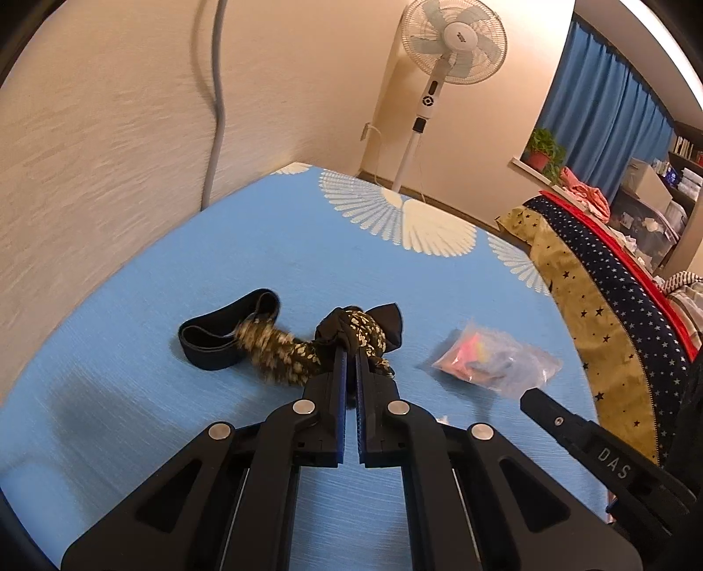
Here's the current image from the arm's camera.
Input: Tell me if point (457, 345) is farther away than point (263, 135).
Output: No
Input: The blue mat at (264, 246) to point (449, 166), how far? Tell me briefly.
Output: distance from the blue mat at (264, 246) to point (449, 166) is roughly 131.2 cm
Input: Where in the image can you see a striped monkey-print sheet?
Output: I can't find the striped monkey-print sheet in this picture.
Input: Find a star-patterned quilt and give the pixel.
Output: (585, 281)
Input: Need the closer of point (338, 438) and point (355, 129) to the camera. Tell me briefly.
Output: Between point (338, 438) and point (355, 129), the one that comes first in depth is point (338, 438).
